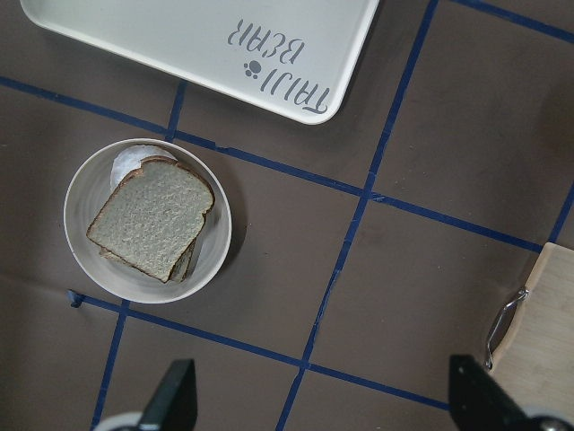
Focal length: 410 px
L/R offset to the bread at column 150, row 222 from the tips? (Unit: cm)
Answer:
17.2 cm to the left to line up with the bread at column 150, row 222.
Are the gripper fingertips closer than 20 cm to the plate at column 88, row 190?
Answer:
no
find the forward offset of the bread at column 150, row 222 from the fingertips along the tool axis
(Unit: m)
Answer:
About 0.319 m.
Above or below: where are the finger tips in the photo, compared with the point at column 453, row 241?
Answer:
In the photo, the finger tips are below the point at column 453, row 241.
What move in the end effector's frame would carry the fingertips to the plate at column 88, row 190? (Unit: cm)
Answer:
Measured from the fingertips in the end effector's frame, the plate at column 88, row 190 lies 25.5 cm to the left, 5.6 cm up and 34.6 cm forward.
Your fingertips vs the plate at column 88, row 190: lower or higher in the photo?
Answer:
The fingertips are lower in the photo.
